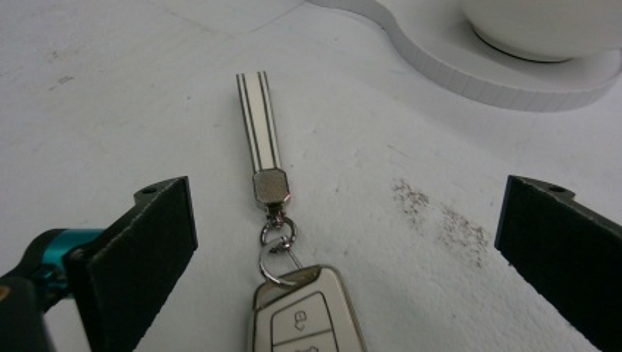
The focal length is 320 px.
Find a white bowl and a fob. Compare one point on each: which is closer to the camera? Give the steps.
White bowl: at (549, 31), depth ~ 17.8 cm
Fob: at (302, 321), depth ~ 10.6 cm
Depths: 10.6 < 17.8
Answer: fob
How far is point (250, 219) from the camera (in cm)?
14.7
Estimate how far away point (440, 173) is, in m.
0.17
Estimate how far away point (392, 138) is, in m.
0.18
